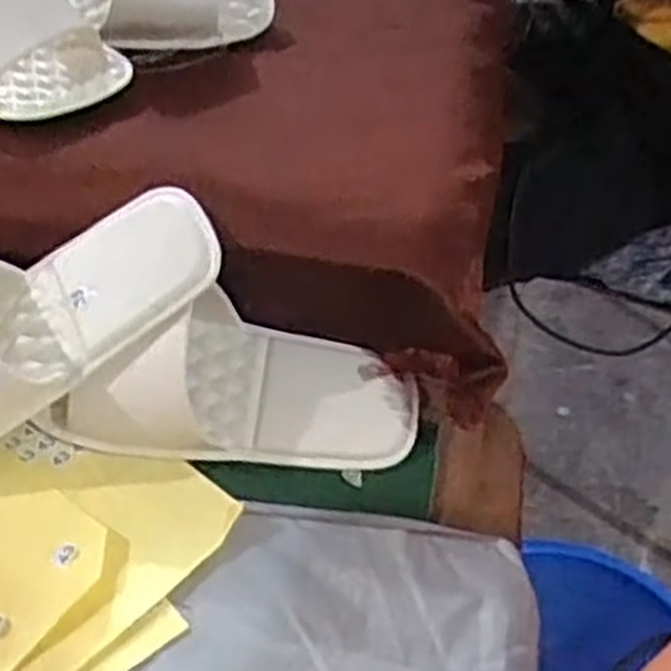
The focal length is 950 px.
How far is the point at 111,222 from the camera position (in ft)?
1.756

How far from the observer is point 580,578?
99.3 centimetres

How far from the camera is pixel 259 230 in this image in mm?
547

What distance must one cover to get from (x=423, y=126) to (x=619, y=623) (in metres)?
0.596

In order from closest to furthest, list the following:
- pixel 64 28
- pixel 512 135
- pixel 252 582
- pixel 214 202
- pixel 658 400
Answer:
pixel 252 582 → pixel 214 202 → pixel 64 28 → pixel 512 135 → pixel 658 400

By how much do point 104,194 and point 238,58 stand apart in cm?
15.8

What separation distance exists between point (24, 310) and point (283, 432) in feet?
0.537

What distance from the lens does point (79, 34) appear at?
61.8cm

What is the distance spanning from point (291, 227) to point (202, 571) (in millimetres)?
199

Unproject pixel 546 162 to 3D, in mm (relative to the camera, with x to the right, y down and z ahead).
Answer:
(225, -187, 1031)

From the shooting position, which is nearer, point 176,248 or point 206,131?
point 176,248

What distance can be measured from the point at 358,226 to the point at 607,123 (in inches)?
21.84

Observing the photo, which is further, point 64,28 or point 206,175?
point 64,28

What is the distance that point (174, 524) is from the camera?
50.7 centimetres

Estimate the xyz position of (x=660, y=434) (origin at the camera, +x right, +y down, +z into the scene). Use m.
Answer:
(0.484, 0.146, 1.457)

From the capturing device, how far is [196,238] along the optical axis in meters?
0.518

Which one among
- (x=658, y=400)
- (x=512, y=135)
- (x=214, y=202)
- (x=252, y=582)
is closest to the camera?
(x=252, y=582)

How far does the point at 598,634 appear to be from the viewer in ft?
3.309

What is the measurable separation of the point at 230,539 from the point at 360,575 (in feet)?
0.232

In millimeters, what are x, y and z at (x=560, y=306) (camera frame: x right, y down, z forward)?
(369, -49, 1591)

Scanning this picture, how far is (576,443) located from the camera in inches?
56.99

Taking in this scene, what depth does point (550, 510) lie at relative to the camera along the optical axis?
1349mm

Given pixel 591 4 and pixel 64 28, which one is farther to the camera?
pixel 591 4
